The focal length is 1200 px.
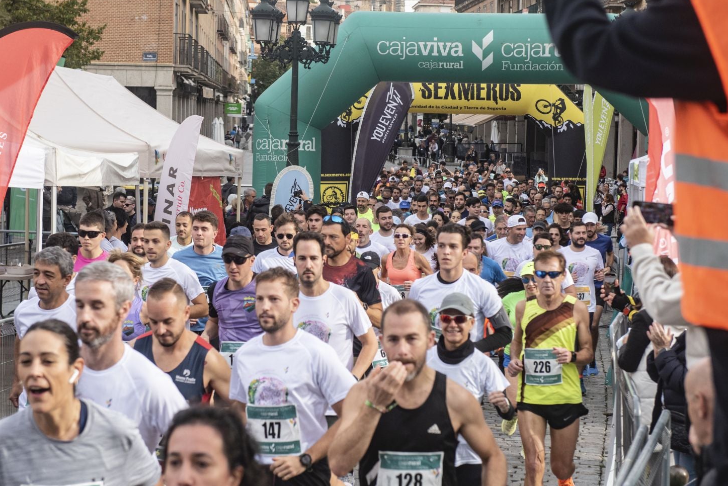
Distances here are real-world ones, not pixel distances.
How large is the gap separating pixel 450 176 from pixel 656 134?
33.5 meters

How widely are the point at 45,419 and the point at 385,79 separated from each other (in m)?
17.0

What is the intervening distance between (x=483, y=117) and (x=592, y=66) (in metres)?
53.0

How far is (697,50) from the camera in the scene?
219cm

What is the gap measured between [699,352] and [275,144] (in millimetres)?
18463

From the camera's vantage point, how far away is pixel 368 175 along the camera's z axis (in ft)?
76.8

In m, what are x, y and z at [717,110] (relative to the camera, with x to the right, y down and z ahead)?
(0.64, -0.24, 2.22)

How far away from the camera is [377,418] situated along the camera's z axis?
4697mm

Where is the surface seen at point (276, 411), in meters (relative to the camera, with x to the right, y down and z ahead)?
(-0.44, 0.85, 6.02)

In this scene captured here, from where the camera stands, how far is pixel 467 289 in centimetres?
890

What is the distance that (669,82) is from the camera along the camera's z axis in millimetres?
2207

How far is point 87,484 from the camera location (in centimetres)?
410

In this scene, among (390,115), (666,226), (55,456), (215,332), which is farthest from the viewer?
(390,115)

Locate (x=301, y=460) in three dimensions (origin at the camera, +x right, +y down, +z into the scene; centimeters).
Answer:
(-30, 104, 576)

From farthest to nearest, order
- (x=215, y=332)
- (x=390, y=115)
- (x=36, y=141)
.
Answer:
(x=390, y=115) → (x=36, y=141) → (x=215, y=332)

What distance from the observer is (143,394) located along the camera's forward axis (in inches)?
195

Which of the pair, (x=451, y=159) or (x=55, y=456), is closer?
(x=55, y=456)

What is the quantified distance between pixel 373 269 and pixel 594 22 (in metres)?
7.67

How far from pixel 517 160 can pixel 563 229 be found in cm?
4175

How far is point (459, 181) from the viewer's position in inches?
1548

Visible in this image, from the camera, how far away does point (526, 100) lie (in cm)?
3005

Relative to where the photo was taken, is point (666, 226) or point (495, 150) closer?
point (666, 226)

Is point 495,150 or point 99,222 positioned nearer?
point 99,222
